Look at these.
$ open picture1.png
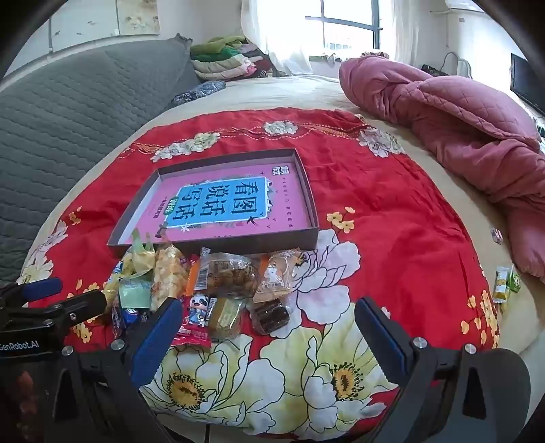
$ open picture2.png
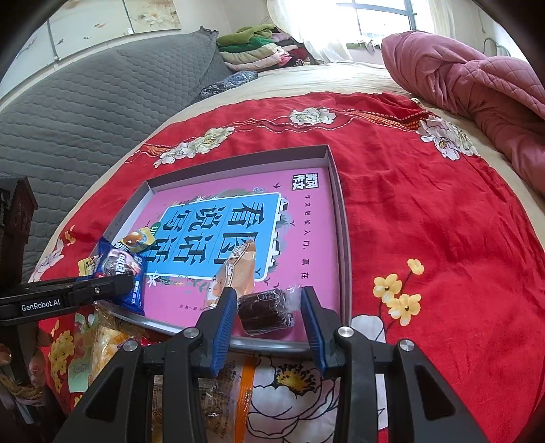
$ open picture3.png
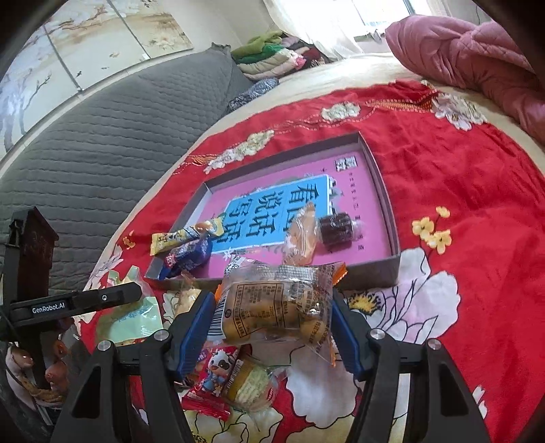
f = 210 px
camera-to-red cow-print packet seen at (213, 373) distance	12.9 centimetres
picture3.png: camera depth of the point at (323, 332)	8.8 centimetres
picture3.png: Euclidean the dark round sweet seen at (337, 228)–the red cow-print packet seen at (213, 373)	15.4 centimetres
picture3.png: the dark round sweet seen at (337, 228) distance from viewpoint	17.2 centimetres
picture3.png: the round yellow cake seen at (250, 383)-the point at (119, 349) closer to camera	The point at (119, 349)
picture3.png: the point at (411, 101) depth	29.1 centimetres
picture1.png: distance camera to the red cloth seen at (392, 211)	29.8 centimetres
